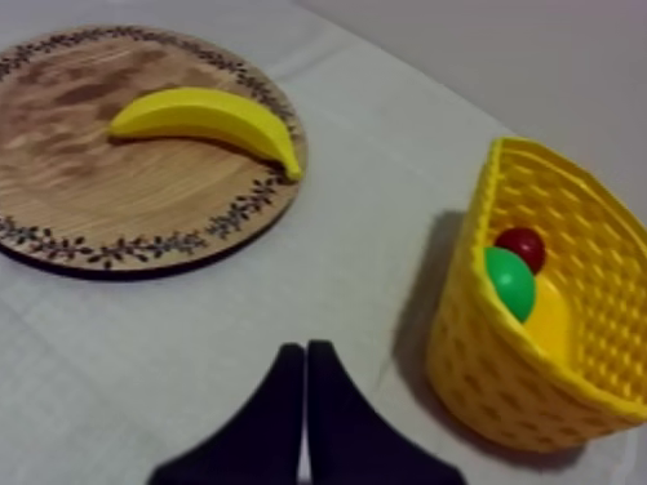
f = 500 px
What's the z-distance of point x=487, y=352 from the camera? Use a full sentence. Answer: Point x=487, y=352 lies at roughly 25.1 cm from the camera.
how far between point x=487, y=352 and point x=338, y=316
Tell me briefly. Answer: Straight-line distance, point x=487, y=352 to point x=338, y=316: 10.7 cm.
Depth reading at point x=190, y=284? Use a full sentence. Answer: The distance from the camera to point x=190, y=284 is 30.0 cm.
